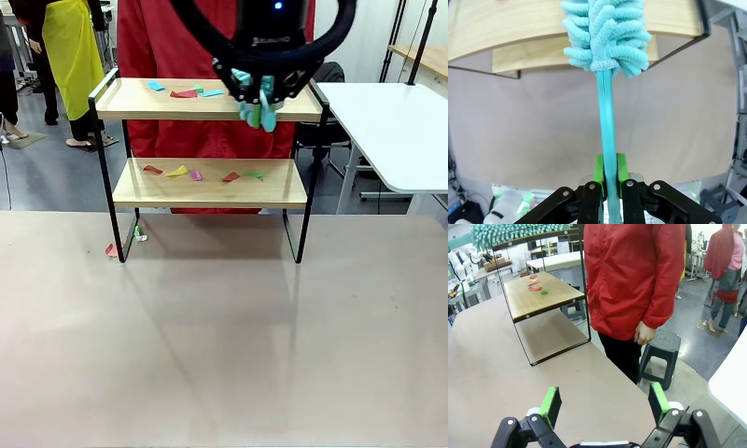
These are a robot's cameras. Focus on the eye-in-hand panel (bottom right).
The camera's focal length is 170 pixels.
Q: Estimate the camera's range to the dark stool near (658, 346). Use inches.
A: 46.6
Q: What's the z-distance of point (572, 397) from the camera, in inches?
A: 15.1
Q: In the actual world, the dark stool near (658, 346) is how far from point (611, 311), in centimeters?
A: 71.2
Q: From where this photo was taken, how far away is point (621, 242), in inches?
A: 18.2
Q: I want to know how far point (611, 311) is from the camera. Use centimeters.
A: 61.8
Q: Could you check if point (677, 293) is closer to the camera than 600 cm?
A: Yes
